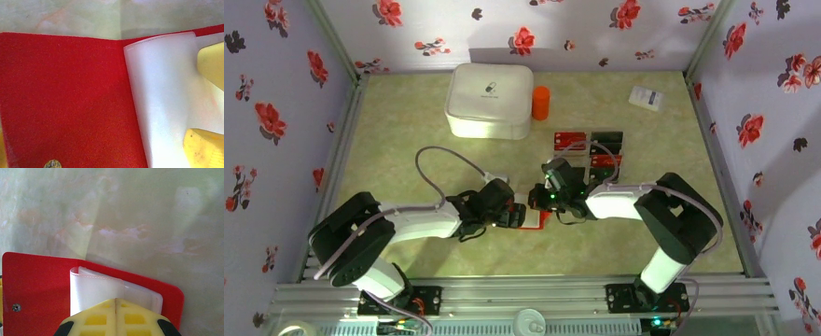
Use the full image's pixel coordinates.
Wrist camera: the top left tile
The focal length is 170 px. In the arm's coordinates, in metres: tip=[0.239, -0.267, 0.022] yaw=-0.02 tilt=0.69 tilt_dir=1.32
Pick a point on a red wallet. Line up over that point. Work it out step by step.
Red wallet: at (65, 99)
Going straight down, the gripper lands at: (95, 124)
Gap right in the image ≈ -0.018 m
Gap up in the image ≈ 0.015 m
Image right, in the arm's axes = (cos(yaw), sin(yaw)) = (cos(-0.02), sin(-0.02)) = (1.000, -0.020)
Image up, in the arm's axes = (-sin(yaw), cos(yaw)) = (0.020, 1.000)
Move = gap right × image right + gap up × image up = -0.018 × (1.000, -0.020) + 0.015 × (0.020, 1.000) = (-0.018, 0.015) m
Target = tip + move = (0.239, -0.267) + (-0.018, 0.015) = (0.221, -0.252) m
Length of the move = √((-0.018)² + 0.015²) = 0.023 m
Lined up to begin with (within 0.02 m)? 0.023 ≥ 0.02, so no
